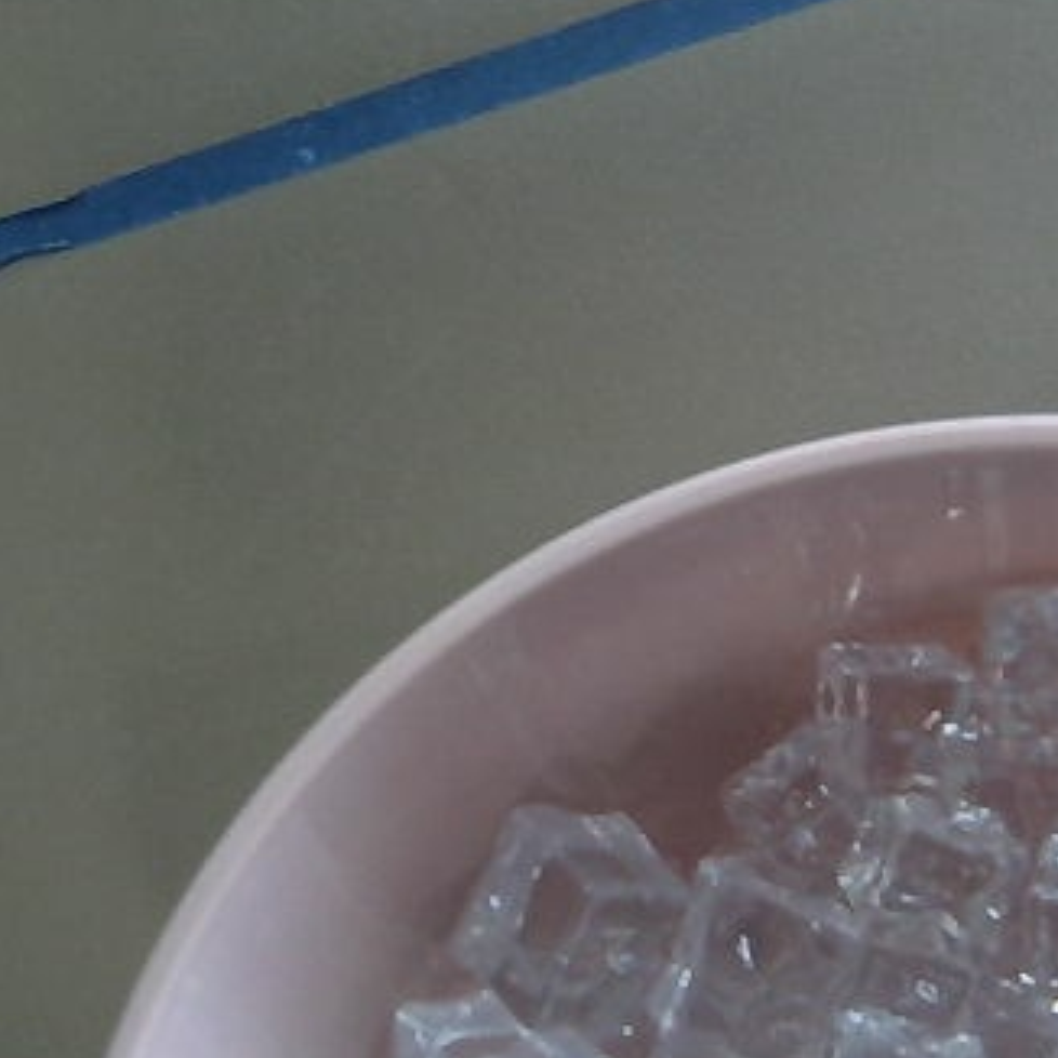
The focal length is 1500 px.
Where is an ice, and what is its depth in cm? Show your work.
Position in the image: (572, 910)
Edge pixels: (535, 1019), (605, 817)
Apparent size = √((605 - 535)² + (1019 - 817)²) = 214 px
Actual size ≈ 3.0 cm
Depth = focal length × actual size / apparent size = 1500 × 3.0 / 214 = 21.0 cm
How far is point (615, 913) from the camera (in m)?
0.211
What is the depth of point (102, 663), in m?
0.262
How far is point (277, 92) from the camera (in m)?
0.265
